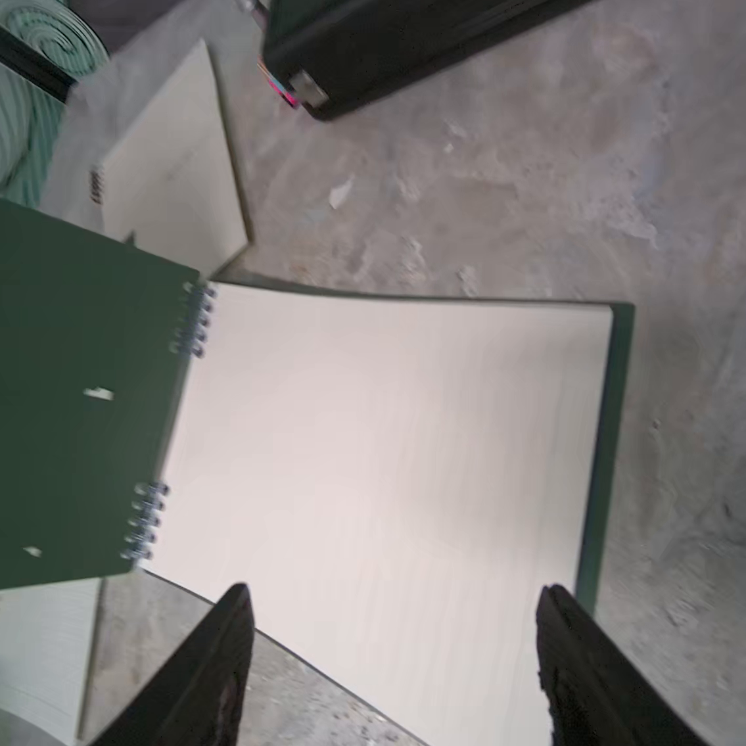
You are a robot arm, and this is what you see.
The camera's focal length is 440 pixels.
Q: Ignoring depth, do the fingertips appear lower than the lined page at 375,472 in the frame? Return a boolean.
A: True.
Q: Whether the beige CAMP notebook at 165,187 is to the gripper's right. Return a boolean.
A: False
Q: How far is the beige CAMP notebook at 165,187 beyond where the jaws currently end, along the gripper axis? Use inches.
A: 14.9 in ahead.
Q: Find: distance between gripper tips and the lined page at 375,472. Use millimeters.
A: roughly 134 mm
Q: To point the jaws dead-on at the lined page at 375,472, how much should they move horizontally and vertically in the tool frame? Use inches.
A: Move 0.3 in to the left and 2.5 in down.
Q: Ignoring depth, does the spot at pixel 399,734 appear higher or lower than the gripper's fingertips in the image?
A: The spot at pixel 399,734 is lower in the image.
